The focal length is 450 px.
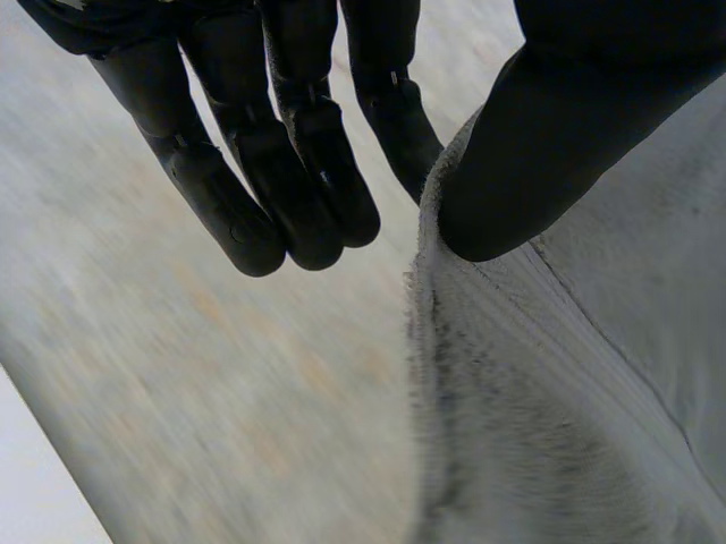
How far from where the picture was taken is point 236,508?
46.2 cm

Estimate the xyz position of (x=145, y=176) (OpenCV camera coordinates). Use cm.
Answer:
(-27.8, -12.7, 56.4)

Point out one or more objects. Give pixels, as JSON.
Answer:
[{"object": "grey towel", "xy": [566, 396]}]

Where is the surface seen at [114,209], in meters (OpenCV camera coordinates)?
(-0.313, -0.084, 0.553)

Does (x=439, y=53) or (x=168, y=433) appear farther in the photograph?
(x=439, y=53)

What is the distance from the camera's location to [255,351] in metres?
0.507

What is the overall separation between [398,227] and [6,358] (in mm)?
481

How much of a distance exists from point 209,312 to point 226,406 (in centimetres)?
11.1

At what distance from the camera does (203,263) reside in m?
0.540

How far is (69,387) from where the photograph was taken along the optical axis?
0.501 meters

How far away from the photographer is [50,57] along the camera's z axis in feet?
1.992

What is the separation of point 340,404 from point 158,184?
0.356 meters

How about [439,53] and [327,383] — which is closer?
[327,383]

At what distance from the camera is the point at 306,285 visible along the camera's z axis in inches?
20.78

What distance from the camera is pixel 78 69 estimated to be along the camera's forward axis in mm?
600

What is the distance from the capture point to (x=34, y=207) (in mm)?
554

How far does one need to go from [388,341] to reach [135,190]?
1.209 ft
